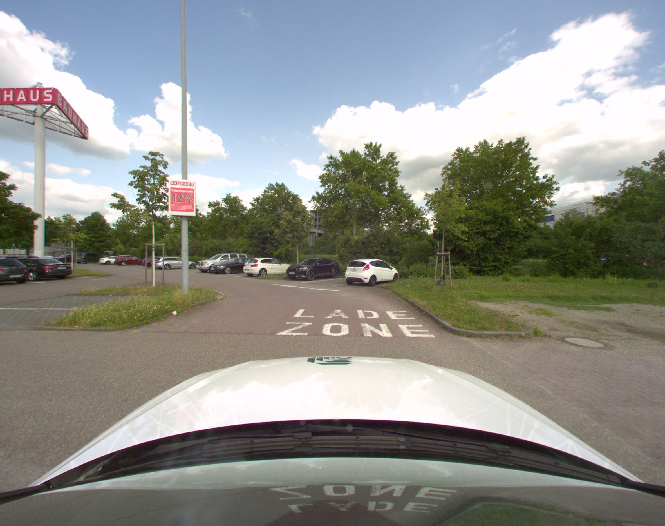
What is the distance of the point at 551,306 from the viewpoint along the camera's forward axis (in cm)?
810

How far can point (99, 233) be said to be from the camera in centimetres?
5355

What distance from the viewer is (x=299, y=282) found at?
53.9 ft

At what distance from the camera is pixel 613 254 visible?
15623 millimetres

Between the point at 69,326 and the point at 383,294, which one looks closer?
the point at 69,326

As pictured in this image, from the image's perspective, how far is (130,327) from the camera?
5.71 m

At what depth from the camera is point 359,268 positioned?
14.6 metres

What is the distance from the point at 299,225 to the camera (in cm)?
2067

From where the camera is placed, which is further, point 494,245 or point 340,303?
point 494,245

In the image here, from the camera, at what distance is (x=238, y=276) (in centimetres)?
2128

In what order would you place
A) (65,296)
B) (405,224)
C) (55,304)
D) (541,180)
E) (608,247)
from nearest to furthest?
(55,304) → (65,296) → (608,247) → (541,180) → (405,224)

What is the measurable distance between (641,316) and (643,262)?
12222mm

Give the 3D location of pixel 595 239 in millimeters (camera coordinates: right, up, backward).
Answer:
(15250, 1397, -16237)

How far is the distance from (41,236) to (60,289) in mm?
31705

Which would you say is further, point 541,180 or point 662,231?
point 541,180

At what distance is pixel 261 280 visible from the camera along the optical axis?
17694 mm

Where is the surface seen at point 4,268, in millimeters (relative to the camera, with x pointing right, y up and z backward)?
(-17356, -309, -13964)

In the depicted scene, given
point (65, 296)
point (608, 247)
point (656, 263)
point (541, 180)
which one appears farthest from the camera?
point (541, 180)

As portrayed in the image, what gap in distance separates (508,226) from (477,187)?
832 centimetres

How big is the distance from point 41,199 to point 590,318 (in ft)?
168

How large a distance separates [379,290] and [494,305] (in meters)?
5.97

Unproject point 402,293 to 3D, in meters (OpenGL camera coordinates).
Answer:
(2.61, -1.14, -10.36)

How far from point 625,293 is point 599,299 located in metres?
1.13
